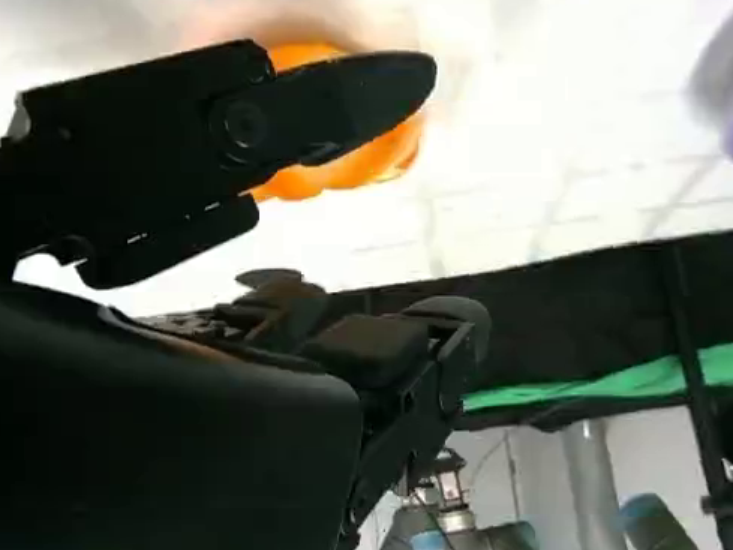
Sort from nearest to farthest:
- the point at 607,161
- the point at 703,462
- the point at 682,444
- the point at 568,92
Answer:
the point at 568,92, the point at 607,161, the point at 703,462, the point at 682,444

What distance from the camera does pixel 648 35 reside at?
0.228m

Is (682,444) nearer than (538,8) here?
No

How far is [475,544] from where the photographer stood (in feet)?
3.717

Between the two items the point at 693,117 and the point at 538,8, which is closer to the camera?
the point at 538,8

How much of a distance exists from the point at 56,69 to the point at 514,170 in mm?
247

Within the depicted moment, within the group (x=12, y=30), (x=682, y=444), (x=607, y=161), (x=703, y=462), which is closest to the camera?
(x=12, y=30)

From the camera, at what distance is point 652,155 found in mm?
345

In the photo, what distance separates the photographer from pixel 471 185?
370 mm

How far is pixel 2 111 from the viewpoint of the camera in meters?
0.238

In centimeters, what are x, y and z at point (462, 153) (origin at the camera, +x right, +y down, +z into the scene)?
(5.3, -6.8, 32.5)

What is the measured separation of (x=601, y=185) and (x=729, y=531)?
0.583 metres

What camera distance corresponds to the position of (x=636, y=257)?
87.2 cm

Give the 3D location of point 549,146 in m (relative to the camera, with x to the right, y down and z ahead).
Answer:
(0.102, -0.072, 0.323)

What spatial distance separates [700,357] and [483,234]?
0.518m

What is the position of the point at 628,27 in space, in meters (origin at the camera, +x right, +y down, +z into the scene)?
(0.102, -0.097, 0.223)

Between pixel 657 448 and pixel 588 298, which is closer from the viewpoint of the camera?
pixel 588 298

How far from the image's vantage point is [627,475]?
1500 mm

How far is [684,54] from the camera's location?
0.243 meters

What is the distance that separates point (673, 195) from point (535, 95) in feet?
0.680

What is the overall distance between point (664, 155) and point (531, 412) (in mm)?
856

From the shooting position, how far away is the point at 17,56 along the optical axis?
0.673 ft

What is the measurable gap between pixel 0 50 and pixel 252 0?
0.301ft
